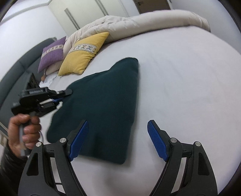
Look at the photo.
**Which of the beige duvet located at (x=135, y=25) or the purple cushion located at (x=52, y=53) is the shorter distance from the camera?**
the beige duvet

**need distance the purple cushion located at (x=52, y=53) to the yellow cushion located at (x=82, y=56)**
They're about 62.5 centimetres apart.

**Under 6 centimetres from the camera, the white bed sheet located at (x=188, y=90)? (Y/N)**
N

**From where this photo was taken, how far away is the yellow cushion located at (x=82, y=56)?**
Somewhere near 49.9 centimetres.

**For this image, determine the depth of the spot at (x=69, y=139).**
Roughly 7.5 centimetres.

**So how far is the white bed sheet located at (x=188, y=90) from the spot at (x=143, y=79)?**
I'd say 11.6 centimetres.

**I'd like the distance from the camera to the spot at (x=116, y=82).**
Around 19.7 centimetres.

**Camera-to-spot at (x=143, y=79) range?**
It's 22.6 centimetres away.

